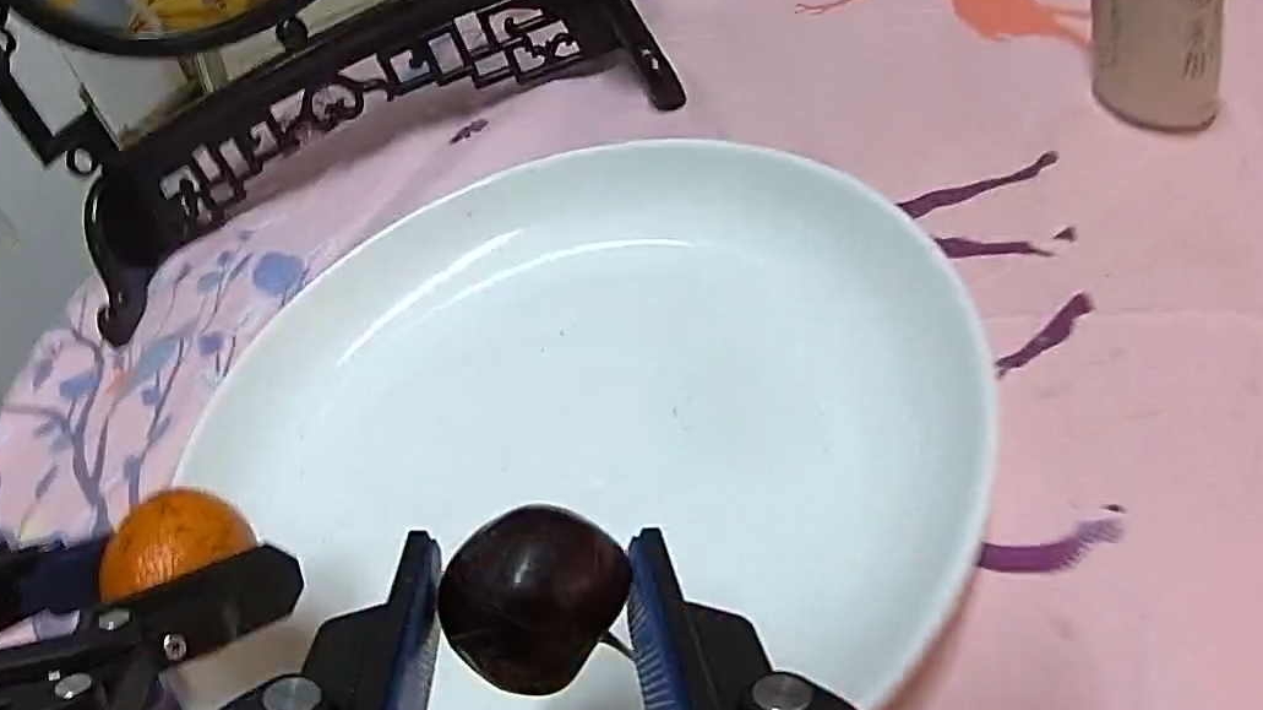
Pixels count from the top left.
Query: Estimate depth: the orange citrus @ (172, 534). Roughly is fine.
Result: From the lens, the orange citrus @ (172, 534) is about 16 cm away.
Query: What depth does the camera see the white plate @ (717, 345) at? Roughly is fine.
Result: The camera is separated from the white plate @ (717, 345) by 24 cm.
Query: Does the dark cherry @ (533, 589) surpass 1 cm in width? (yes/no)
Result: Yes
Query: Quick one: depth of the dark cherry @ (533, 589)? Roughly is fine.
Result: From the lens, the dark cherry @ (533, 589) is about 11 cm away.
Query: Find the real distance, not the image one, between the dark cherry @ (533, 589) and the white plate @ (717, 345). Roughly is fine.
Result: In the real scene, the dark cherry @ (533, 589) and the white plate @ (717, 345) are separated by 15 cm, point to point.
